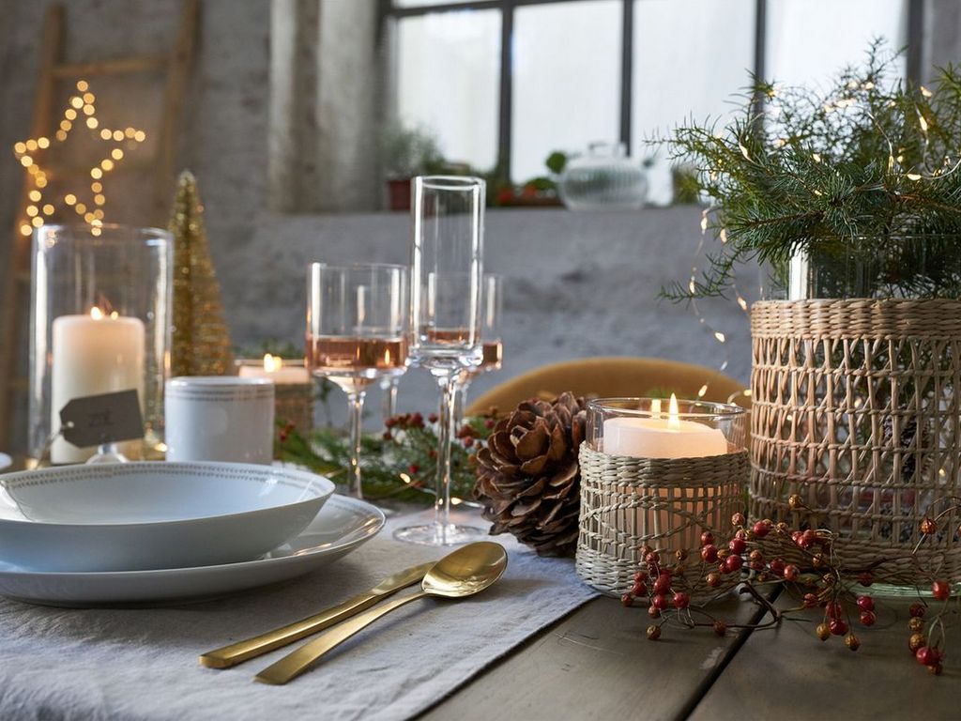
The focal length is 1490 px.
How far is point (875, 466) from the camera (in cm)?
83.9
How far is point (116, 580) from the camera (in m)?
0.762
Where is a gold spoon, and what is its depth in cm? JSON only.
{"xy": [435, 582], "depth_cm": 83.0}
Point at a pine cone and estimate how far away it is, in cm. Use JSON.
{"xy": [535, 474], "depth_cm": 91.4}
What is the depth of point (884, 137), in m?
0.925
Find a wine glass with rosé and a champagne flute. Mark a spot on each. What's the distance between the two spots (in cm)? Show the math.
Wine glass with rosé: pixel (356, 335), depth ≈ 103.7 cm
Champagne flute: pixel (446, 320), depth ≈ 96.2 cm
Gap across the image ≈ 6.5 cm
Depth gap = 103.7 - 96.2 = 7.5 cm
Total distance = √(gap across the image² + depth gap²) = √(6.5² + 7.5²) = 9.9 cm
